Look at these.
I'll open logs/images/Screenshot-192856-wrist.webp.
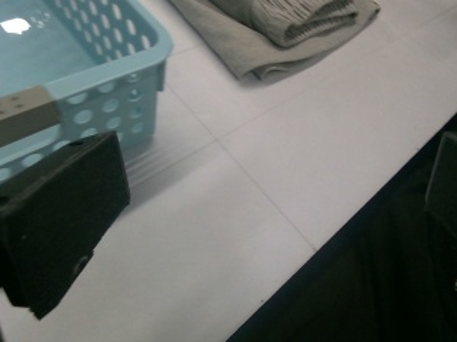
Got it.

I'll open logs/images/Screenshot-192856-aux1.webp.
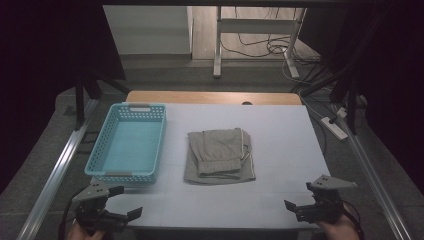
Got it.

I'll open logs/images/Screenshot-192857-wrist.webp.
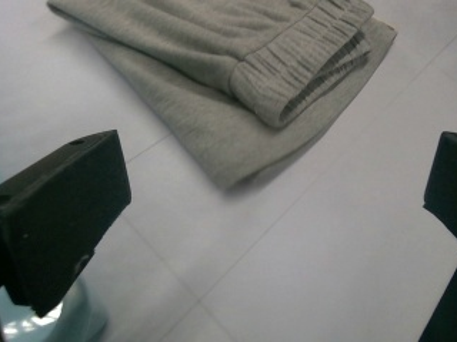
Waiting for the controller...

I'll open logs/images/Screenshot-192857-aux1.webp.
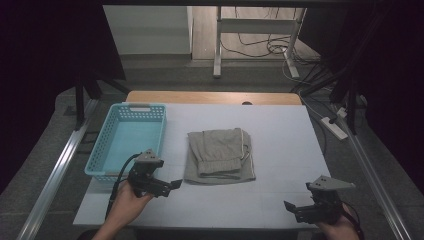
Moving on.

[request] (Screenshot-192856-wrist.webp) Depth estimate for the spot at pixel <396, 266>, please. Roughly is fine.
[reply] 0.26 meters.
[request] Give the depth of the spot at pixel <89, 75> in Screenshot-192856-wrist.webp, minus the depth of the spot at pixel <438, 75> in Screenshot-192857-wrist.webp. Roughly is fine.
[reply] -0.14 meters.
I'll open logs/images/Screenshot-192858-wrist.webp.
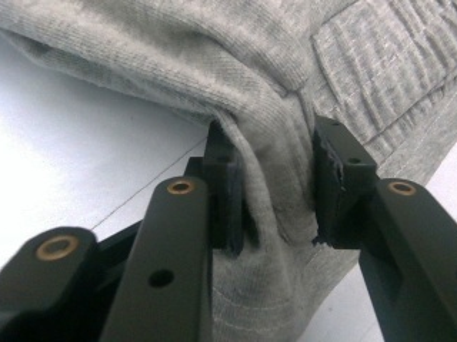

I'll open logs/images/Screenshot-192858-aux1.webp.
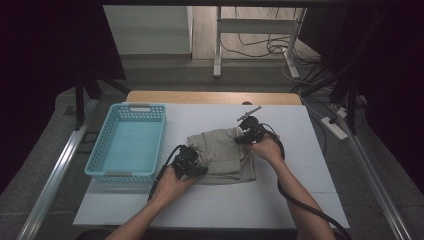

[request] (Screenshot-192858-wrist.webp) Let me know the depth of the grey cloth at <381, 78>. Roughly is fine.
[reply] 0.11 meters.
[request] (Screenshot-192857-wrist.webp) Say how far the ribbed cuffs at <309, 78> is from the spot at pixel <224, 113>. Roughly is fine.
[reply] 0.06 meters.
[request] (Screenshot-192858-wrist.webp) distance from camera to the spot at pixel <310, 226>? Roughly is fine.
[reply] 0.10 meters.
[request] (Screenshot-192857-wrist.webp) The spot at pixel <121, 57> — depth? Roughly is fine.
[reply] 0.22 meters.
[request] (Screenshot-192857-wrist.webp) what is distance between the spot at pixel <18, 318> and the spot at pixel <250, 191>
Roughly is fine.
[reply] 0.13 meters.
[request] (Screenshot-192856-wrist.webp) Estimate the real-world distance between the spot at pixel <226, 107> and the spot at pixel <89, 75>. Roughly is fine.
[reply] 0.13 meters.
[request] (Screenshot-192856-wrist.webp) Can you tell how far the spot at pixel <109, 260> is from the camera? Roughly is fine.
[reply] 0.18 meters.
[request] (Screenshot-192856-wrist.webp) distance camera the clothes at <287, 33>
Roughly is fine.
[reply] 0.30 meters.
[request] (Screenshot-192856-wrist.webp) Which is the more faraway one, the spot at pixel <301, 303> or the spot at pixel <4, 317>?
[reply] The spot at pixel <301, 303>.
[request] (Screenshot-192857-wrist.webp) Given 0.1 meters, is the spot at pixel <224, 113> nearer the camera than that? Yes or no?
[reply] No.
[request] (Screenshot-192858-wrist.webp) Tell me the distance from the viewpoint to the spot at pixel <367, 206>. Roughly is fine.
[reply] 0.08 meters.
